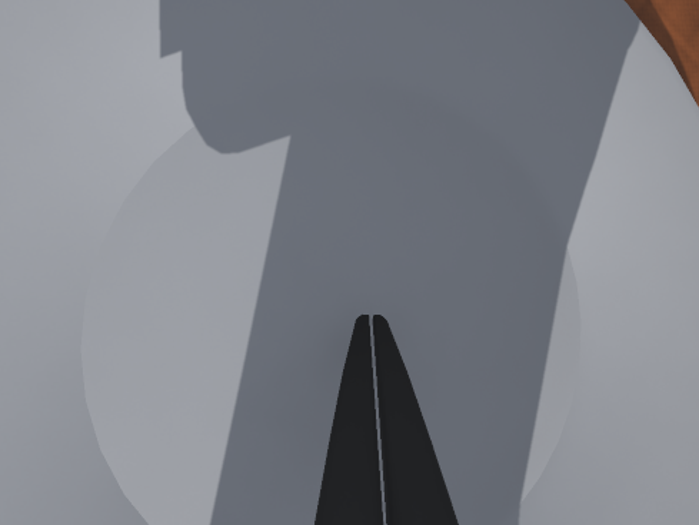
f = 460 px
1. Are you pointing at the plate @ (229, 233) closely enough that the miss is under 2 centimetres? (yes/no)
no
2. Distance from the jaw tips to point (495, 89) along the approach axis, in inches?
2.0 inches
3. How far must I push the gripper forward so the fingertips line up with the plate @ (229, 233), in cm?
1.0 centimetres
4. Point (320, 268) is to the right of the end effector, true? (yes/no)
no
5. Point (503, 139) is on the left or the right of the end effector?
right
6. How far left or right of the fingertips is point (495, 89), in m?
right by 0.038 metres
